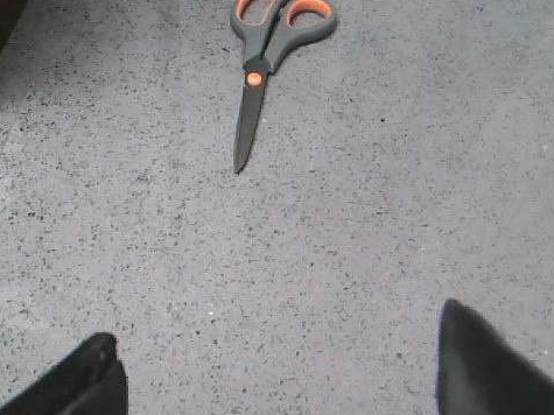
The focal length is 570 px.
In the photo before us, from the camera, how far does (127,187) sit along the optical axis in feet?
1.110

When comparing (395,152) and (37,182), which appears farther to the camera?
(395,152)

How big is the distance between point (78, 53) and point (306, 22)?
17.3cm

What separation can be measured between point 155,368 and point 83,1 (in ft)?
0.955

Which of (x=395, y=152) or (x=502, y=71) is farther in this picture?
(x=502, y=71)

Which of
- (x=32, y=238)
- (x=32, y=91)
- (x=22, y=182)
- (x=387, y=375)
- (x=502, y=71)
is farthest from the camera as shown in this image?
(x=502, y=71)

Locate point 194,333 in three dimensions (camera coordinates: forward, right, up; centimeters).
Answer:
(29.0, -4.2, -6.4)

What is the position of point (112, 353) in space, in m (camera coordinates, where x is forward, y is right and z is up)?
(0.105, -0.030, -0.027)

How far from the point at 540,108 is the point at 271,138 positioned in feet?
0.675

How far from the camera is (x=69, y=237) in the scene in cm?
31.3

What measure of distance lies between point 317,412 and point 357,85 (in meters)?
0.238

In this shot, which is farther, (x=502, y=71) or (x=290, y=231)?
(x=502, y=71)

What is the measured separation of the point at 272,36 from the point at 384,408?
0.912 ft

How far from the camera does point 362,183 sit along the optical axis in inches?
14.28

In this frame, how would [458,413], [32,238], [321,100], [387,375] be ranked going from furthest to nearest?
[321,100] → [32,238] → [387,375] → [458,413]

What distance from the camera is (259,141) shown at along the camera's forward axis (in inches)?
14.69

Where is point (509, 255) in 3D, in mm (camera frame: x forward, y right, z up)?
(343, 138, -29)

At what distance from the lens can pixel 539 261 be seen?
344mm

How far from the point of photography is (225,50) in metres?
0.422

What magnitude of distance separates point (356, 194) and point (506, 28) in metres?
0.236

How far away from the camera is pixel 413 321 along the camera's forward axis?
1.017 feet

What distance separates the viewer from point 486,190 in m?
0.372

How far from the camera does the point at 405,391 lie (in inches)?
11.28
